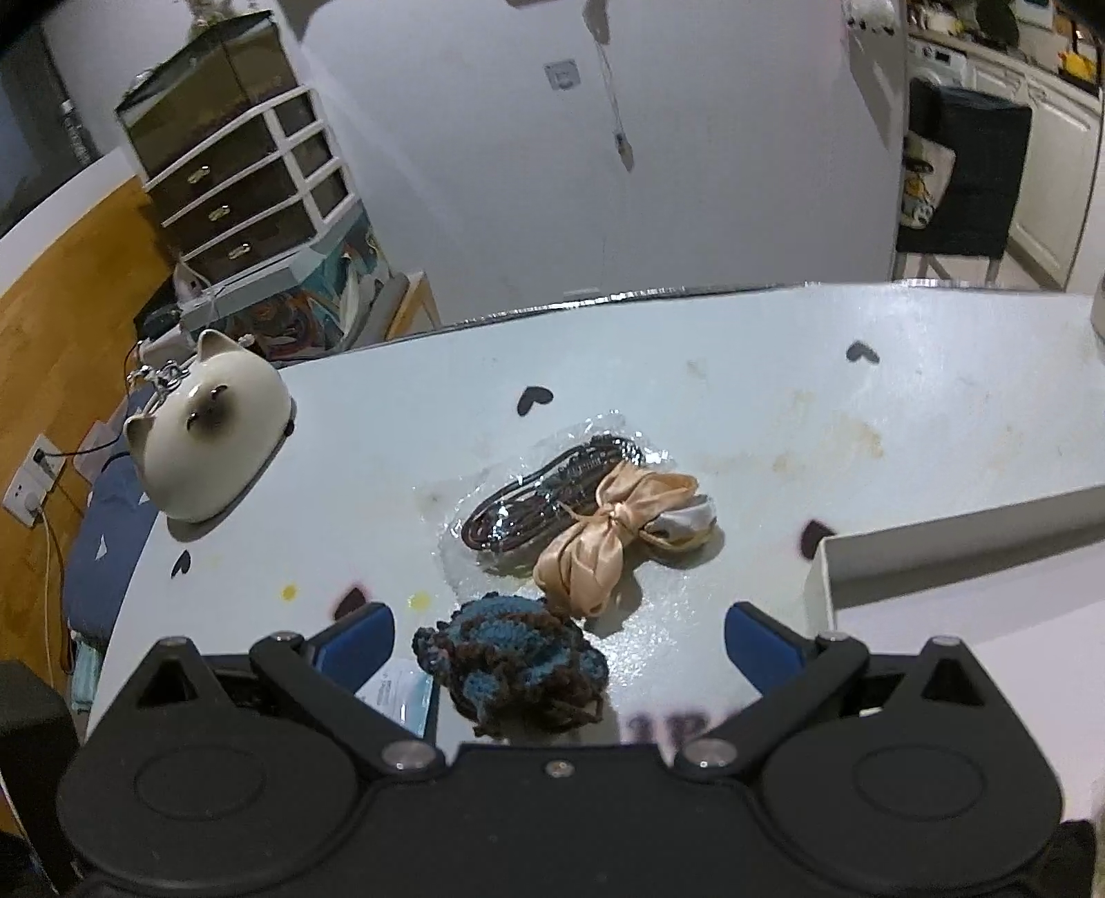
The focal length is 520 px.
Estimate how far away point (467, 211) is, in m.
0.966
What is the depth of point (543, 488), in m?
0.311
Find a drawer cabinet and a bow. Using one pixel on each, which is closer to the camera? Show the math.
Drawer cabinet: at (249, 180), depth ≈ 66.8 cm
Bow: at (608, 539), depth ≈ 26.6 cm
Compare the depths: 26.6 < 66.8
Closer: bow
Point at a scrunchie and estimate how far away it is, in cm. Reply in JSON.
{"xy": [512, 667], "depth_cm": 20.6}
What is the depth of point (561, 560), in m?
0.265
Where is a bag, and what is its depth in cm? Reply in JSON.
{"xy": [546, 498], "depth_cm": 30.4}
